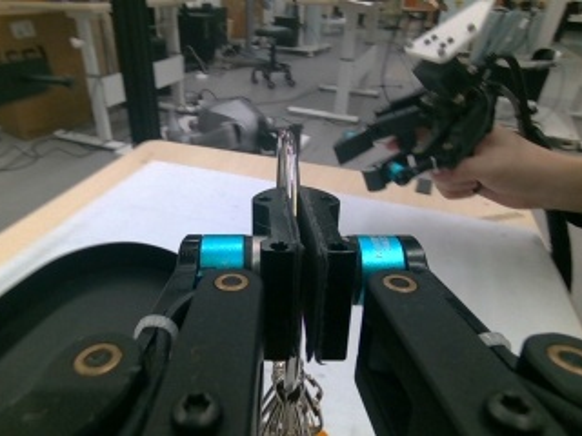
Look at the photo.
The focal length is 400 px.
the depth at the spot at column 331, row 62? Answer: 4.09 m
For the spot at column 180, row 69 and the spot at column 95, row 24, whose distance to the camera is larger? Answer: The spot at column 180, row 69
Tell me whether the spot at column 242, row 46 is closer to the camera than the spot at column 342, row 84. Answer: No
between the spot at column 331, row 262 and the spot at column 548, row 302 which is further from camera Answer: The spot at column 548, row 302
